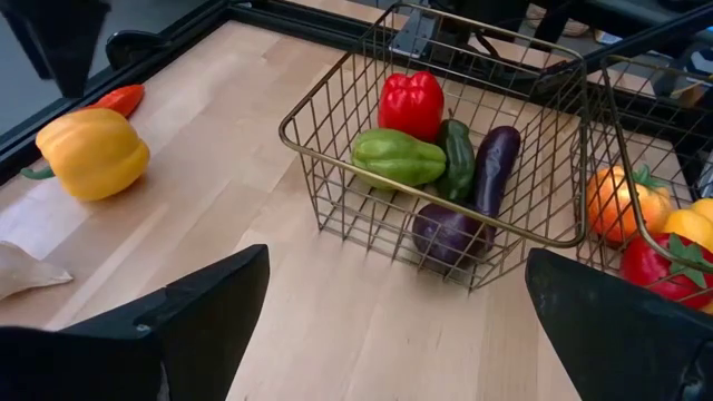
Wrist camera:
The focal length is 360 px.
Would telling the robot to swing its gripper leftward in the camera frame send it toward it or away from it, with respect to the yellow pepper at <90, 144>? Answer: toward it
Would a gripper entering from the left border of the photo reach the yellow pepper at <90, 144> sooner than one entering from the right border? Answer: yes
